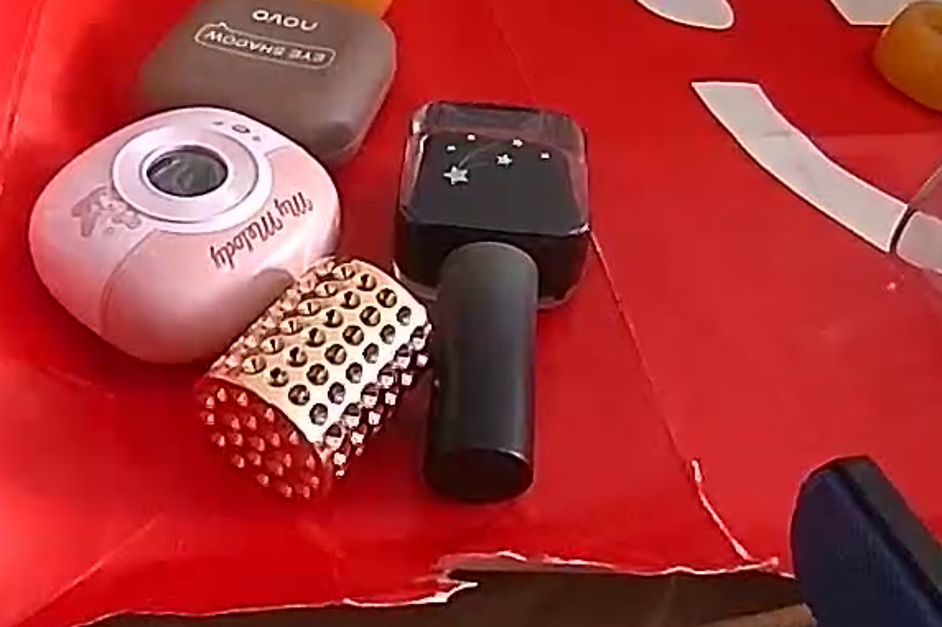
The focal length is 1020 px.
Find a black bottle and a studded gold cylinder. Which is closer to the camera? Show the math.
Black bottle: pixel (486, 264), depth ~ 16.8 cm
Studded gold cylinder: pixel (317, 379), depth ~ 14.1 cm
Comparison: 14.1 < 16.8
Closer to the camera: studded gold cylinder
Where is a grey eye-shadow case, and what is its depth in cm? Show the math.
Position in the image: (272, 74)
Endpoints: (166, 33), (385, 98)
Size in pixels = sqrt((385 - 166)**2 + (98 - 33)**2) = 228 px
True size ~ 4.9 cm
Distance = focal length * true size / size in pixels = 1020 * 4.9 / 228 = 21.9 cm
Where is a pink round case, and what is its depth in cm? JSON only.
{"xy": [181, 231], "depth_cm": 15.9}
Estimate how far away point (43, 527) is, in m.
0.137
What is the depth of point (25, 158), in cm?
18.5
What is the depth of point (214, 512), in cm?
14.8
